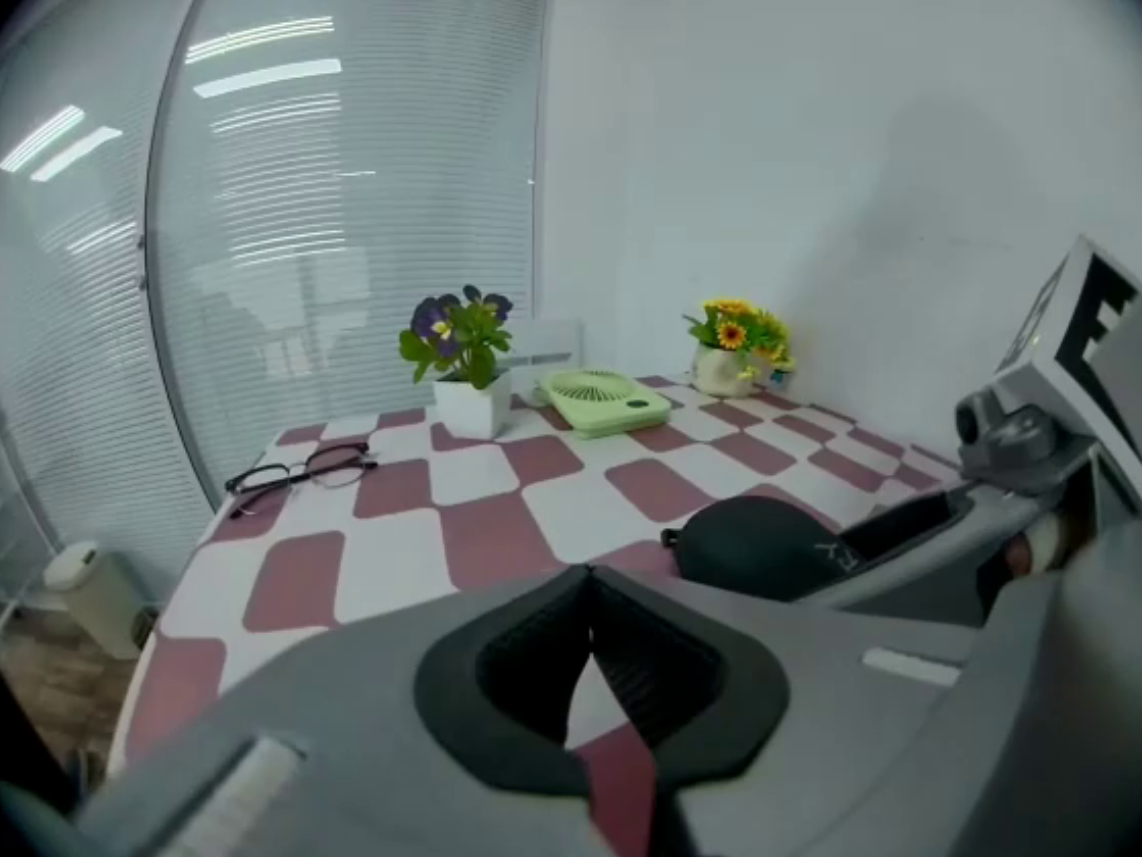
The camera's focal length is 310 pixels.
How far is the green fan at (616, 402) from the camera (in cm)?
36.8
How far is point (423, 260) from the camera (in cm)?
66.4
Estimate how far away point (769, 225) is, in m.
0.48
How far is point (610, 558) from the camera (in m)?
0.18
